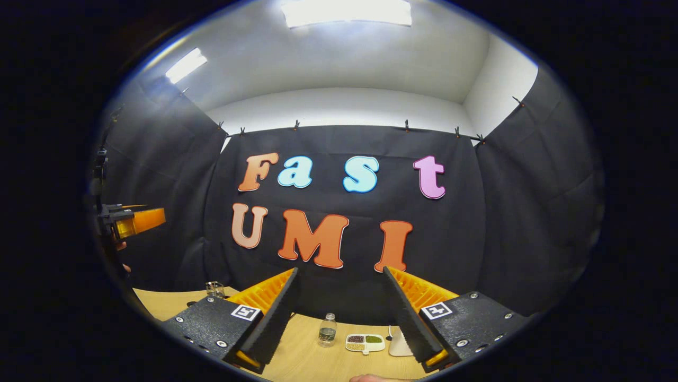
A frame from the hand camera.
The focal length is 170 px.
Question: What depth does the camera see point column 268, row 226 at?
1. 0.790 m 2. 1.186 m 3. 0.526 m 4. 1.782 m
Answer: 1

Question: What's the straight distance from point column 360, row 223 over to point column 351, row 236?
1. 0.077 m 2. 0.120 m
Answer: 1

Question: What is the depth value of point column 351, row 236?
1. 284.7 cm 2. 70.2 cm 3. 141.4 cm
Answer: 2

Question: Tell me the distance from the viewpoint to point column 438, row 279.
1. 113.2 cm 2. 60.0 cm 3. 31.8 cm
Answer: 2

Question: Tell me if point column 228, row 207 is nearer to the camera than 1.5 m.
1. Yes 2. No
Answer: 1

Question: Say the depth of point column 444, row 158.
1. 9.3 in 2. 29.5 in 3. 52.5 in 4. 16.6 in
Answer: 2

